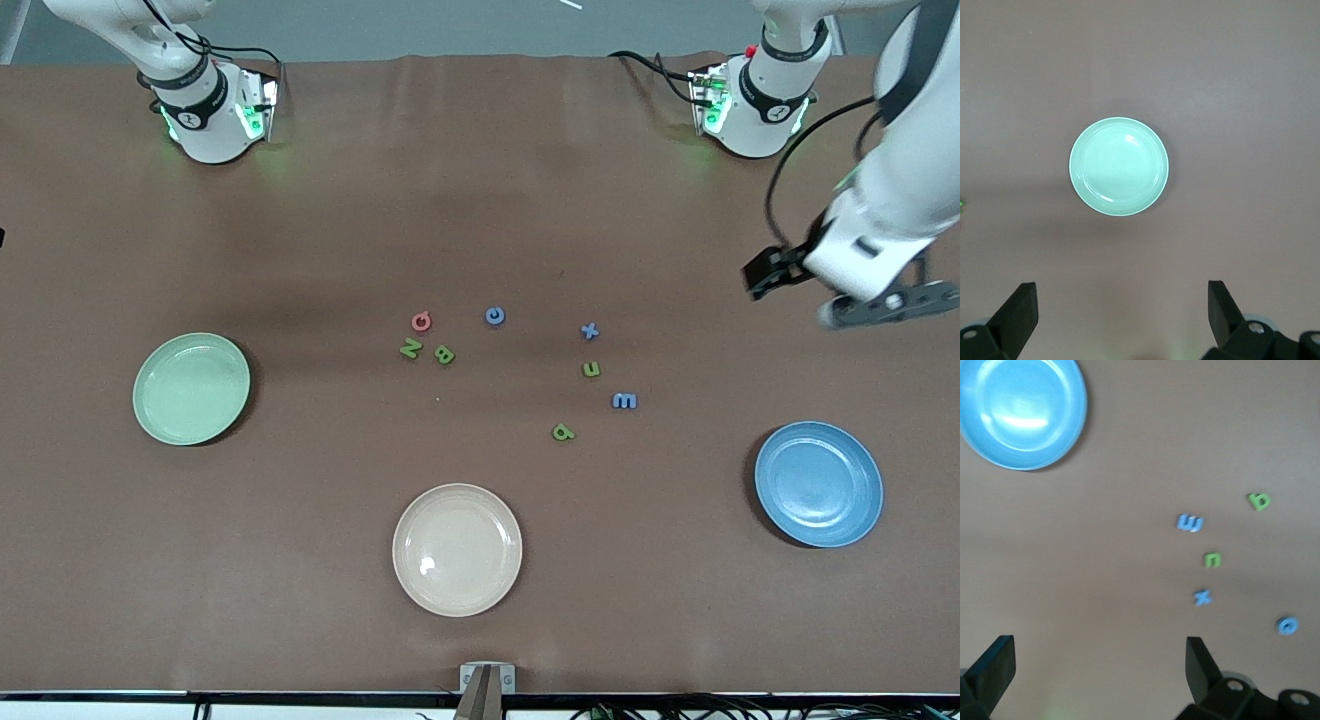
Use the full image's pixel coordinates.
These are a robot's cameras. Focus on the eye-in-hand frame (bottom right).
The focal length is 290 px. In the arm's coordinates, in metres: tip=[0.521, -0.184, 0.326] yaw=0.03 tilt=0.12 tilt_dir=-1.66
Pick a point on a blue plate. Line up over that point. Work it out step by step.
Blue plate: at (1017, 406)
Spot straight below the gripper: (1114, 540)
Offset right in the image ~ -0.145 m
Offset up in the image ~ 0.213 m
Image right, in the arm's axes = (cos(yaw), sin(yaw)) = (cos(0.03), sin(0.03)) = (1.000, 0.030)
Image up, in the arm's axes = (-sin(yaw), cos(yaw)) = (-0.030, 1.000)
Move = offset right * image right + offset up * image up = -0.145 * (1.000, 0.030) + 0.213 * (-0.030, 1.000) = (-0.151, 0.209) m
Goal = tip + move = (0.521, -0.184) + (-0.151, 0.209) = (0.370, 0.025) m
Distance to move = sqrt((-0.151)**2 + 0.209**2) = 0.258 m
Lined up to begin with (within 0.02 m)? 0.258 >= 0.02, so no
